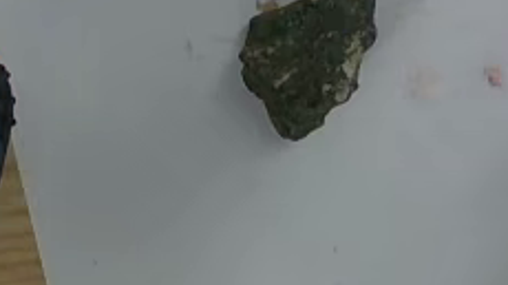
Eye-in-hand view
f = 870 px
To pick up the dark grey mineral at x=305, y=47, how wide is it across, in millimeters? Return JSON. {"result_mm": 24}
